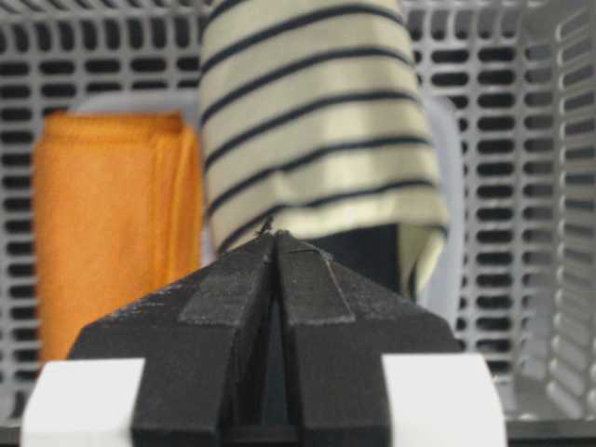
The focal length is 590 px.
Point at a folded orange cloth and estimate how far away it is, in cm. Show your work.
Position in the image: (113, 234)
Endpoints: (34, 230), (201, 221)
Apparent size = √((201 - 34)² + (230 - 221)²) = 167 px
Actual size ≈ 8.6 cm
Depth = focal length × actual size / apparent size = 590 × 8.6 / 167 = 30.4 cm
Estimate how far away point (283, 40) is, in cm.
25.0
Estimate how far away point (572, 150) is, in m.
0.376
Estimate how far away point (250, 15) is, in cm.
25.5
